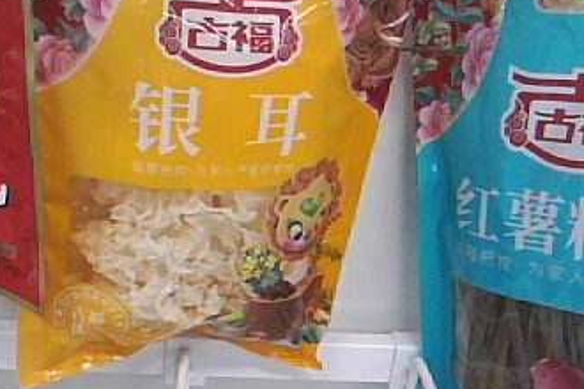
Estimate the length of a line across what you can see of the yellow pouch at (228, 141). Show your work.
Real size ≈ 16.9 cm
Edges: (39, 127), (369, 152)
Size in pixels = √((369 - 39)² + (152 - 127)²) = 331 px
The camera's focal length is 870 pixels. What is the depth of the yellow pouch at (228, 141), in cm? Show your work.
Depth = focal length · real size / size in pixels = 870 · 16.9 / 331 = 44.4 cm
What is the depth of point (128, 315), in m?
0.457
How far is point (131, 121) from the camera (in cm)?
40.5
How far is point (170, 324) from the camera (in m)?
0.468
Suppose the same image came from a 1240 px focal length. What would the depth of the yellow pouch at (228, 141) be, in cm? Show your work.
Depth = focal length · real size / size in pixels = 1240 · 16.9 / 331 = 63.3 cm
